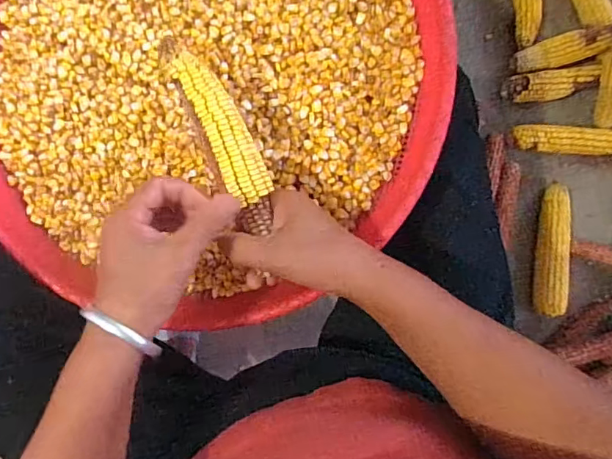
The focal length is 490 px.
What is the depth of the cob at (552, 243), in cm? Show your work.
Endpoints: (556, 183), (549, 319)
True size ≈ 22.3 cm
Size in pixels = √((556 - 549)² + (319 - 183)²) = 136 px
Depth = focal length × true size / size in pixels = 490 × 22.3 / 136 = 80.3 cm
